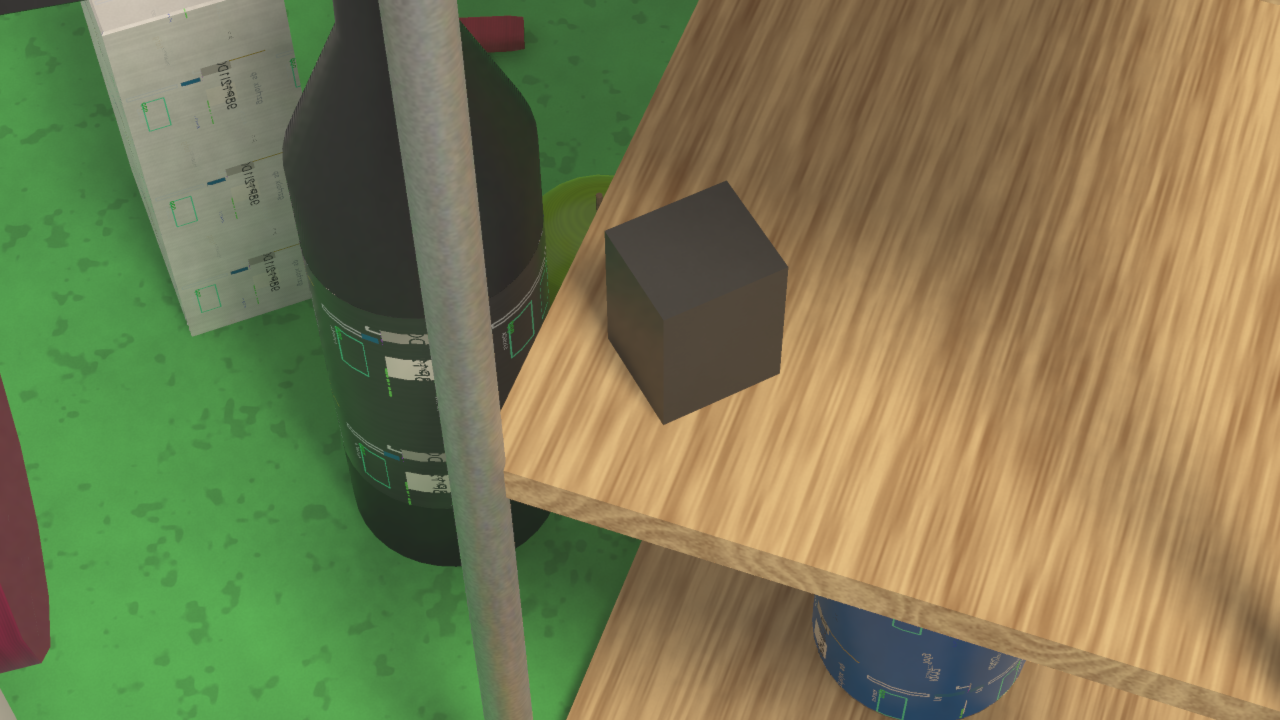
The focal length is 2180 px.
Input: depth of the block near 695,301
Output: ~0.503 meters
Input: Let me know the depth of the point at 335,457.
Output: ~0.806 meters
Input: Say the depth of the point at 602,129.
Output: ~0.897 meters
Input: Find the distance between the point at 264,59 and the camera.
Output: ~0.738 meters
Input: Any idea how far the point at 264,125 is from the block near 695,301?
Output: ~0.305 meters
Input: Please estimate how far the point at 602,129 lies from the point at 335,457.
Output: ~0.186 meters
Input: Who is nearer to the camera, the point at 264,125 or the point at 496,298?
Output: the point at 496,298
